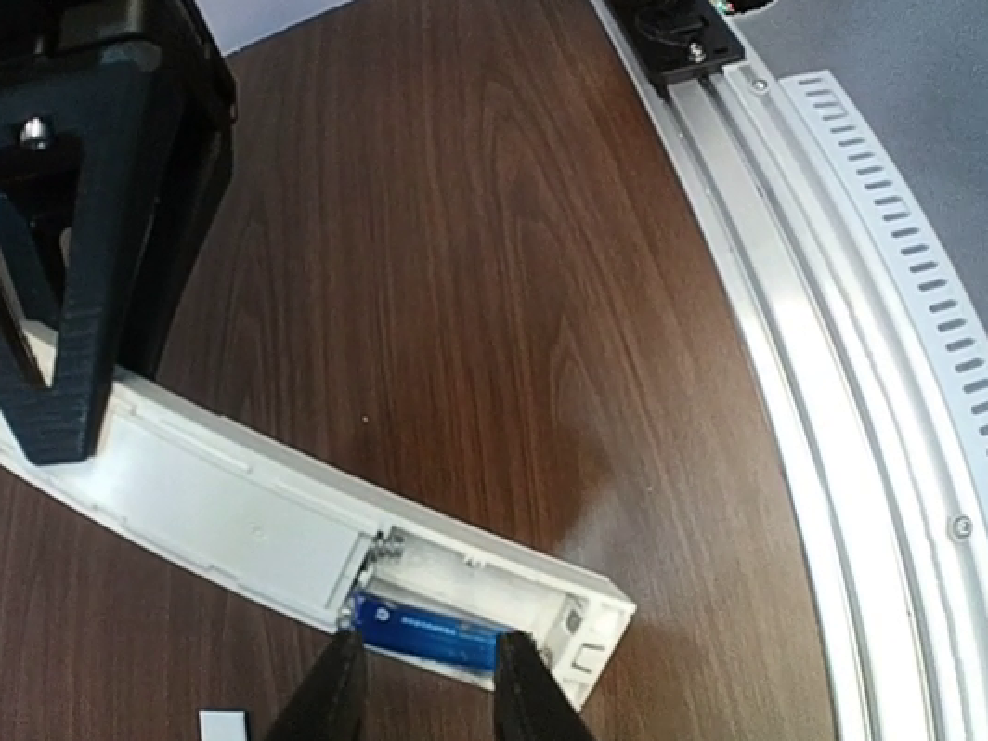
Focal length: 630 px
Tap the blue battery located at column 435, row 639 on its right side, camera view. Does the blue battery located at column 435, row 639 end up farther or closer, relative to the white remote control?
closer
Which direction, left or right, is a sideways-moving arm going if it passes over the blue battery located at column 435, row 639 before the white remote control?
left
